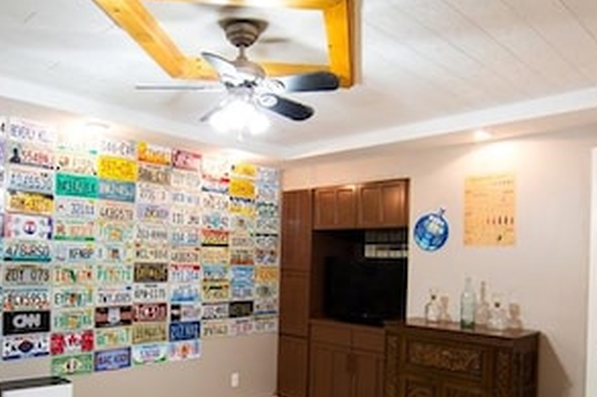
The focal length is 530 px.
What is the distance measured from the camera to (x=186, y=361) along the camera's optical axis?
13.8ft

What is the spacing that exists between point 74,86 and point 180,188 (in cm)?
134

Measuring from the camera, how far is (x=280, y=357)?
4951 mm

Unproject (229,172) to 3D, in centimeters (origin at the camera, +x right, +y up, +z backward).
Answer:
(-64, 21, -474)

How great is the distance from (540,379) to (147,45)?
3.09m

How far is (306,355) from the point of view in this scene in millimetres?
4734

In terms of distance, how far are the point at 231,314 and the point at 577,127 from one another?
2961 mm

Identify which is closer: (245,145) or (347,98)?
(347,98)

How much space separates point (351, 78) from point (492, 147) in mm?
1621

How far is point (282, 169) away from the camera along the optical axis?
5222 millimetres

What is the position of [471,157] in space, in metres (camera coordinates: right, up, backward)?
(1.23, 0.26, -4.01)

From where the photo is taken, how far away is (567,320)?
3407mm

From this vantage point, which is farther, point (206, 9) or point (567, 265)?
point (567, 265)

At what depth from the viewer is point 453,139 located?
12.8 ft

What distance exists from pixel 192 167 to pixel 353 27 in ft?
7.91

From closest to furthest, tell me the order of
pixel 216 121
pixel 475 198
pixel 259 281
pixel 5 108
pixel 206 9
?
pixel 206 9 → pixel 216 121 → pixel 5 108 → pixel 475 198 → pixel 259 281

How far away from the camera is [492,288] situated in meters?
3.76

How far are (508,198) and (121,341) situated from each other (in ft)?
9.79

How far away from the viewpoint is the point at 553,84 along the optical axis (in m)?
3.15

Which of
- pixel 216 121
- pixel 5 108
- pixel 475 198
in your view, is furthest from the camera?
pixel 475 198

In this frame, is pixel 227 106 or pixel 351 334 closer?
pixel 227 106

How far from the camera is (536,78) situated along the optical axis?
3.06m

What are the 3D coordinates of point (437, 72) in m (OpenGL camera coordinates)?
(0.71, 0.64, -2.97)
